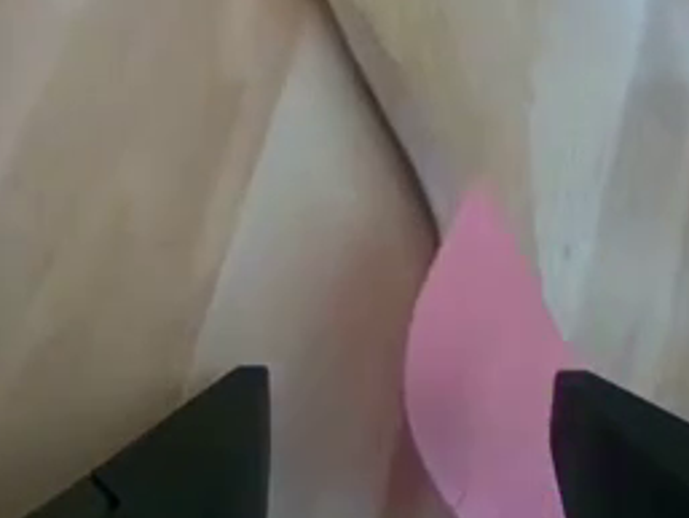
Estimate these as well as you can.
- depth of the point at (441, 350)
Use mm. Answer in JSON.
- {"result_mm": 123}
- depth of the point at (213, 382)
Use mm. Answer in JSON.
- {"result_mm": 96}
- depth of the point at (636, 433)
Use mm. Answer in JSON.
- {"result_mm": 85}
